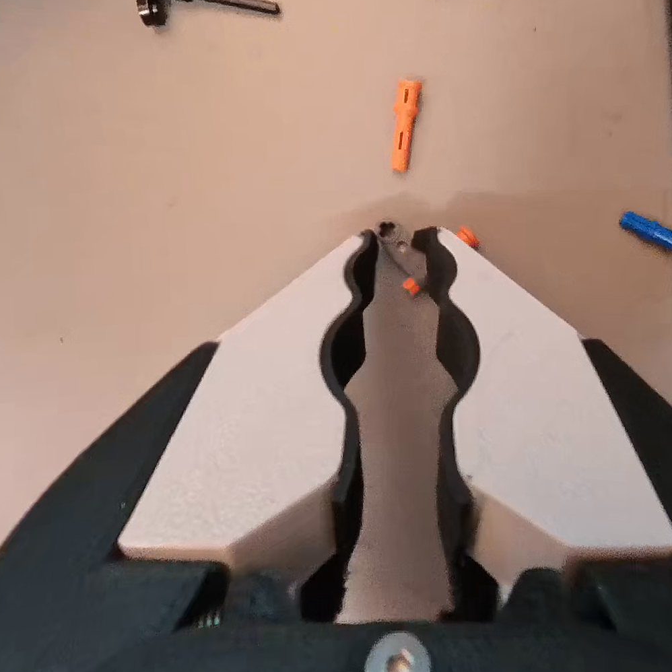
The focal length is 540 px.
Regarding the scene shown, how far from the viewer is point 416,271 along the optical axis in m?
0.155

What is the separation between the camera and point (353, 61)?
0.497ft

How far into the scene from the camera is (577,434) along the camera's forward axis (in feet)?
0.245

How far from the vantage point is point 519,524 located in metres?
0.065

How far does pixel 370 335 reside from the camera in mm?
161

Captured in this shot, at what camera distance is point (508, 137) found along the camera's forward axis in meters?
0.145

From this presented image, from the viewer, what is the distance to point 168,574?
6.6 cm

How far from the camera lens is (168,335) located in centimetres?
17.4

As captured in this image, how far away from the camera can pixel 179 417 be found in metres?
0.085
